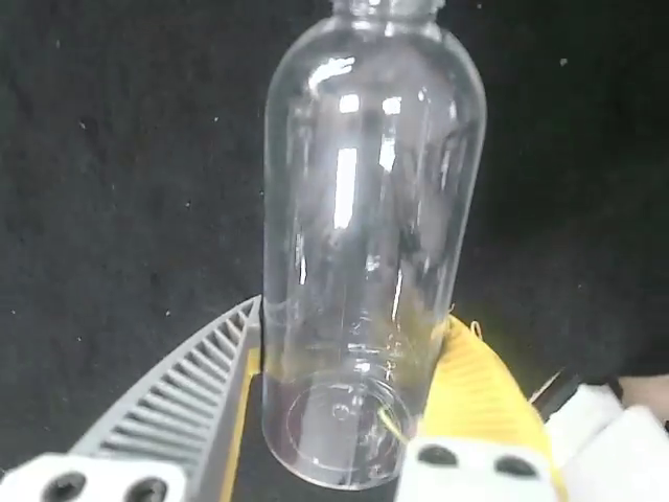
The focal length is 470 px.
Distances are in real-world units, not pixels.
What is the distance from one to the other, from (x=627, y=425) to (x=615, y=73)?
10.6 cm

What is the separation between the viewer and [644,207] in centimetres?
14.6

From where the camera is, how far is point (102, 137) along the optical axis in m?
0.164

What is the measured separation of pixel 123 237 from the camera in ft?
0.579

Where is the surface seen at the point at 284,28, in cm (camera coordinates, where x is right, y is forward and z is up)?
(-1.1, 14.4, 6.5)

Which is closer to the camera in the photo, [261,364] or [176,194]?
[261,364]

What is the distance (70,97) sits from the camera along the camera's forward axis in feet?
0.529

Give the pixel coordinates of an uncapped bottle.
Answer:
(366, 242)

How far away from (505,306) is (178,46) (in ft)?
0.453

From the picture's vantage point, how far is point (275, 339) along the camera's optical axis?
0.367 feet

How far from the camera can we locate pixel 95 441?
79 mm

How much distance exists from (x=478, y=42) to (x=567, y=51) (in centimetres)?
2.5

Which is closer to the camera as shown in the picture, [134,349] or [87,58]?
[87,58]

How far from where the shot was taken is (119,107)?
0.160 m

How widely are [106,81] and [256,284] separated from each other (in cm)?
8.5

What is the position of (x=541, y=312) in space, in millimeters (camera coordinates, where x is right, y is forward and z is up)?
(75, 163, -23)

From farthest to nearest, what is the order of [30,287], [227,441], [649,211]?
1. [30,287]
2. [649,211]
3. [227,441]

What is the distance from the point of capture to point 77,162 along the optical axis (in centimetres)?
16.9
